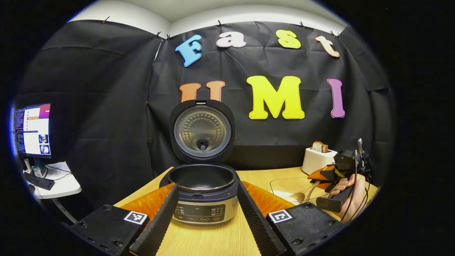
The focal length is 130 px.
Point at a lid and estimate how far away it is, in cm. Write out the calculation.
Position in the image: (201, 119)
Edge pixels: (171, 131), (234, 131)
Apparent size = 234 − 171 = 63 px
Physical size ≈ 21.7 cm
Depth = focal length × physical size / apparent size = 130 × 21.7 / 63 = 44.8 cm
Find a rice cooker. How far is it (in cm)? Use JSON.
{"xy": [206, 178], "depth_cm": 40.6}
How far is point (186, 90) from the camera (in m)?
0.829
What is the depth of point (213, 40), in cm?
77.1
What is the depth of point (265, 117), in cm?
67.3
